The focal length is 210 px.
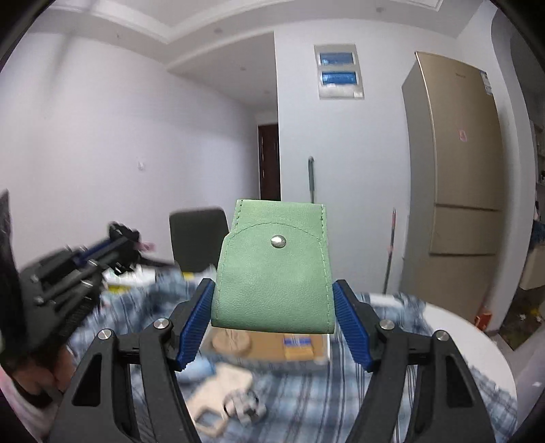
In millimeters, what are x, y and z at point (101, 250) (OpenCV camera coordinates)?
(-148, 20, 137)

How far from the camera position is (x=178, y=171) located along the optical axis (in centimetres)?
215.2

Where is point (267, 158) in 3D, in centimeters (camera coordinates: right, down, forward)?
(-7.7, -142.3, 418.7)

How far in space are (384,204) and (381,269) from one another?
476mm

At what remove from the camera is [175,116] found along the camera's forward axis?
194.7cm

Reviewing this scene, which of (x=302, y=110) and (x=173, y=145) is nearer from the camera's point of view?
(x=302, y=110)

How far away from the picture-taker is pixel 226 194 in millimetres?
3175

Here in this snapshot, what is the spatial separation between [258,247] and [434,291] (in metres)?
1.195

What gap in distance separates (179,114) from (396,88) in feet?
7.231

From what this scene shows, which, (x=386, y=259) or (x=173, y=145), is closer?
(x=386, y=259)

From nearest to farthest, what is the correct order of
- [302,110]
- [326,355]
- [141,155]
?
[326,355] < [302,110] < [141,155]

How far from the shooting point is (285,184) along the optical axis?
1.510 m

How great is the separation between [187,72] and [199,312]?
2.747 meters

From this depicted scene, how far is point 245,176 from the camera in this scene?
12.223 ft

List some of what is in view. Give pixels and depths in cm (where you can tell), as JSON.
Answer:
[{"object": "blue plaid cloth", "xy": [307, 392], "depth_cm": 26.6}, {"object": "tall fridge", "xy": [453, 184]}, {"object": "green leather pouch", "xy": [273, 273], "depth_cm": 12.0}, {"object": "open cardboard box", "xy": [269, 344], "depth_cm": 38.9}]

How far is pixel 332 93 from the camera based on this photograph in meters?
1.230

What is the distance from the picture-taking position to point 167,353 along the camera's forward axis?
0.061 meters

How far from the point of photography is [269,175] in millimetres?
4255
